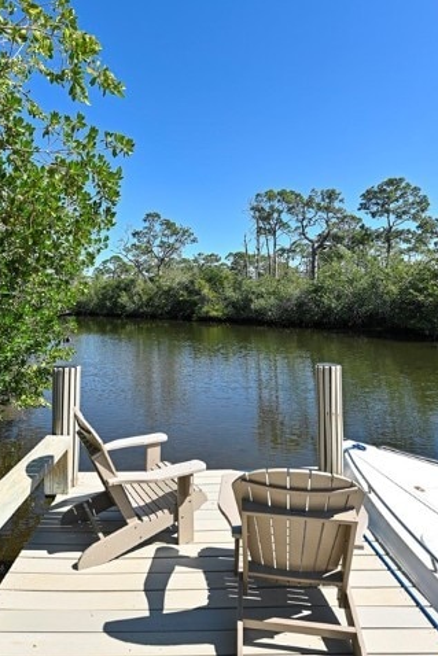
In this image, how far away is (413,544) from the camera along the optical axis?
9.97 feet

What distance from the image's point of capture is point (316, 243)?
147 ft

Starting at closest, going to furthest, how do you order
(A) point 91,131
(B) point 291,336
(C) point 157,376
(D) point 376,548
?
(D) point 376,548
(A) point 91,131
(C) point 157,376
(B) point 291,336

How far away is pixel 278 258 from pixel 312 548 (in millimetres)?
47769

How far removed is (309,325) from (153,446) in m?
29.5

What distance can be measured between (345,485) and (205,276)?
37110 mm

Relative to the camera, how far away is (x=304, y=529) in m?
2.22

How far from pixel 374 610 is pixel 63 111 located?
14.7ft

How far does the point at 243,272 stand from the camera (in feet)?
159

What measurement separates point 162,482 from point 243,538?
4.24 feet

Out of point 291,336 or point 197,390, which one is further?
point 291,336

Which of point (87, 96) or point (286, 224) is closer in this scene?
point (87, 96)

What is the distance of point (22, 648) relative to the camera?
224 centimetres

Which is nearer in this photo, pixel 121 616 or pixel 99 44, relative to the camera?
pixel 121 616

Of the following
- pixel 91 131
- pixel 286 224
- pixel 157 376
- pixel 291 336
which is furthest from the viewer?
pixel 286 224

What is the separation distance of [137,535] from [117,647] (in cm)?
76

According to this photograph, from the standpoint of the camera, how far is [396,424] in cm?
1027

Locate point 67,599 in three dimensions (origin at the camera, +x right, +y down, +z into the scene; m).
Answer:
(-0.83, 1.46, 2.65)

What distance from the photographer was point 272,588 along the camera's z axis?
2.72 m

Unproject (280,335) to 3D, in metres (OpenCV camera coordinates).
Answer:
(3.60, 0.29, 28.22)

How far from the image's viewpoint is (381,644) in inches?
93.7

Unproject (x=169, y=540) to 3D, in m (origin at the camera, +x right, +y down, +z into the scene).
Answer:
(-0.35, 1.42, 3.32)

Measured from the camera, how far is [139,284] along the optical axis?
4098 cm
